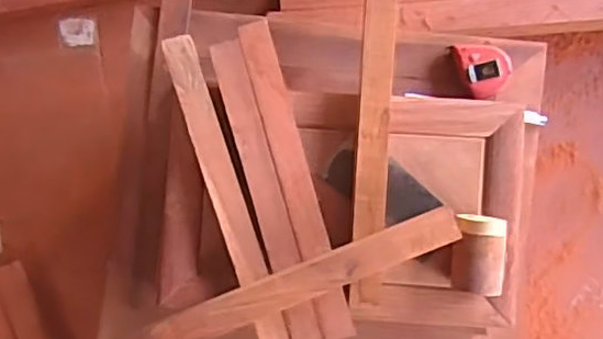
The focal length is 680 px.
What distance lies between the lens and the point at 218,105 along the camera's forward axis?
27.37 inches

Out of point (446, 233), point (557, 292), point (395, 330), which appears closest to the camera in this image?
point (446, 233)

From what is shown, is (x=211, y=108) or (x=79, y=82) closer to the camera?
(x=211, y=108)

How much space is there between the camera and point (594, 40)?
1298 mm

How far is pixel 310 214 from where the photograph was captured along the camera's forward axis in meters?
0.696

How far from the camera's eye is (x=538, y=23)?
121.6cm

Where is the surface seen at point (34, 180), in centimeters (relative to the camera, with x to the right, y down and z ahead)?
(-51.5, 2.1, 129.0)

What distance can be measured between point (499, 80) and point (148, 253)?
441mm

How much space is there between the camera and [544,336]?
4.166 ft

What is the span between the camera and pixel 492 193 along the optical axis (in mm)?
719

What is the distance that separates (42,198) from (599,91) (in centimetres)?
108.0

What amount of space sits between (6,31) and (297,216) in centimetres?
85.8

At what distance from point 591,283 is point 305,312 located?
2.660 ft

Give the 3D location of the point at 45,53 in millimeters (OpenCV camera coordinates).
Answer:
(-492, -224, 1282)

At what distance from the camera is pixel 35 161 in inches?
50.87

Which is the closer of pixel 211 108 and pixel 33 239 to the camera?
pixel 211 108

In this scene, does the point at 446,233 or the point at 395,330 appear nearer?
the point at 446,233

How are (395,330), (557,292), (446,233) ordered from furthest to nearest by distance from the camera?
(557,292) → (395,330) → (446,233)

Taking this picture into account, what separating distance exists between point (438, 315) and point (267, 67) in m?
0.316

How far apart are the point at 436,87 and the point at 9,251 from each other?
905 millimetres

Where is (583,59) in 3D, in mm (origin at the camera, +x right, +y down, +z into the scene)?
(533, -208, 1298)

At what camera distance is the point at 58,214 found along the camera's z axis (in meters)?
1.283

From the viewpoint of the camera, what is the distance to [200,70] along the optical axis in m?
0.699
